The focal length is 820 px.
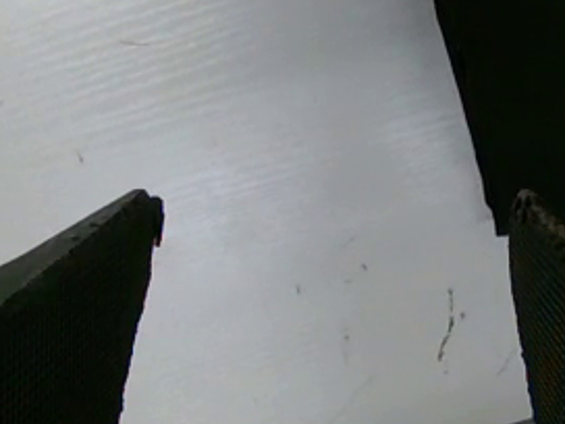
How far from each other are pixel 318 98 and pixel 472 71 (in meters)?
0.07

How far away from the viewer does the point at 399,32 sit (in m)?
0.33

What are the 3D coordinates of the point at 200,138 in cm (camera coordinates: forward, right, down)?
(34.9, -3.4, -3.2)

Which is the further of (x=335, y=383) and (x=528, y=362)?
(x=335, y=383)

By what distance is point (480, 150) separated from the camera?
34.3 cm

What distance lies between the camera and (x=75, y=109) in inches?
13.48

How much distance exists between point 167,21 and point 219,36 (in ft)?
0.07

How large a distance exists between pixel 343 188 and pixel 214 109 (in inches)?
2.61

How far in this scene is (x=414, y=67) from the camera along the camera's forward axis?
0.33 meters

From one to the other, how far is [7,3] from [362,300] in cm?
20.1

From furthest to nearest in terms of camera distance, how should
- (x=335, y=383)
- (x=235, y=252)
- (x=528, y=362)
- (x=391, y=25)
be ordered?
1. (x=335, y=383)
2. (x=235, y=252)
3. (x=391, y=25)
4. (x=528, y=362)

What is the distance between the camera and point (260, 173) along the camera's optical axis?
356mm

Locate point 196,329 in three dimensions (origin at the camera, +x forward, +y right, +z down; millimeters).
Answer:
(393, -39, 53)

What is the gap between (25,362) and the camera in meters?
0.10

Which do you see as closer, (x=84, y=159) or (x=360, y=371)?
(x=84, y=159)

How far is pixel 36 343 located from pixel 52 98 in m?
0.26

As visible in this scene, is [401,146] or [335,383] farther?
[335,383]

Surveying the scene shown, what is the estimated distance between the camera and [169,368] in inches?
15.86

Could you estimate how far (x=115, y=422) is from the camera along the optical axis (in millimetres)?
134

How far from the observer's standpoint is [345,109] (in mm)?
343

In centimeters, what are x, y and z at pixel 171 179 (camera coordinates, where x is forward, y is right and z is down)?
(35.8, -4.7, -1.4)

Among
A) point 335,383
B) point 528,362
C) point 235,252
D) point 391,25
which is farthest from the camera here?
point 335,383
